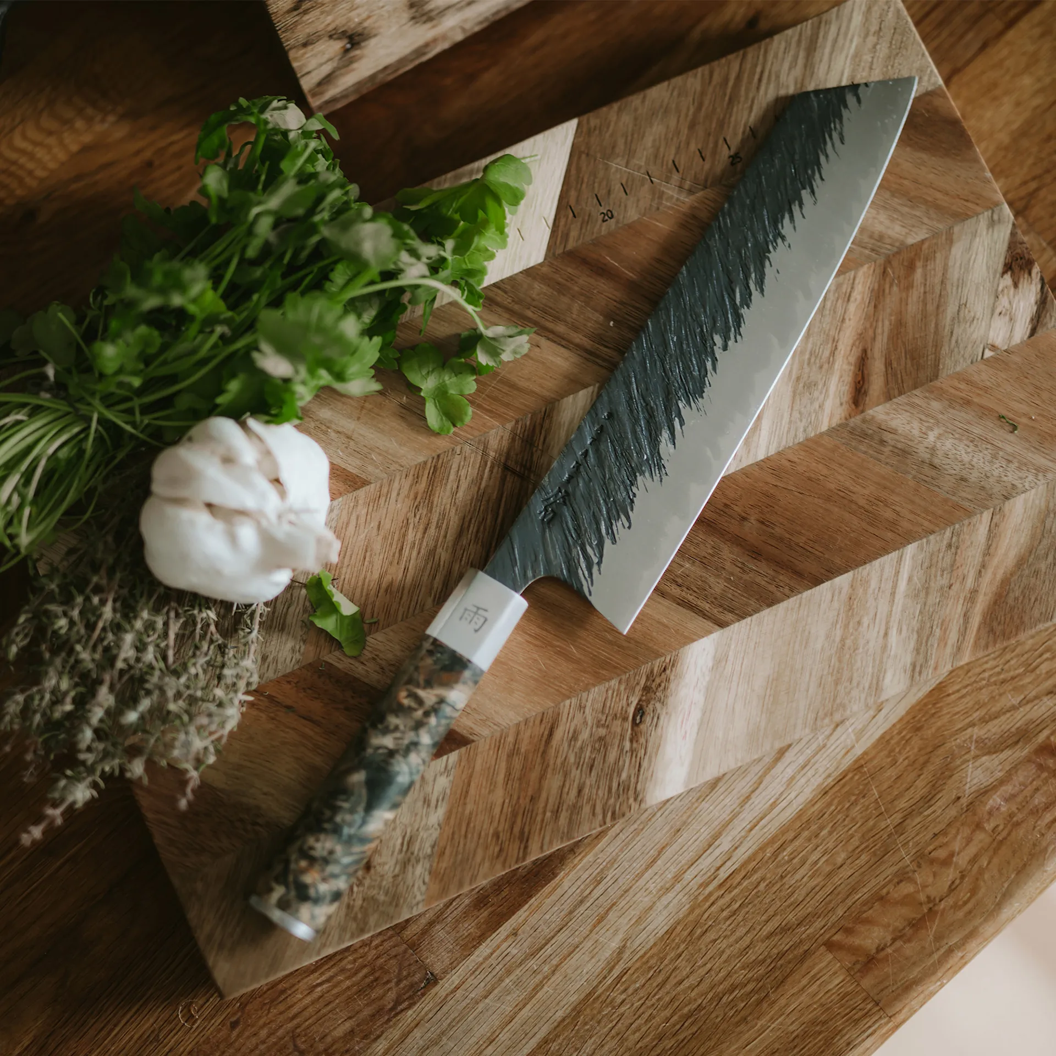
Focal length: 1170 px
The chef knife appears at a camera distance of 0.405 m.
The camera sees the surface at (666,480) at a depth of 0.404 m.
The range from the camera to the surface at (677,711) is 0.406 m.
Of the knife handle at (385,756) and the surface at (239,4), the more remote from the camera is the surface at (239,4).
The surface at (380,16) has a depth from the camera of 0.418 m.
The 3D distance between the knife handle at (385,756) and the surface at (380,16) comes to 0.261 m.
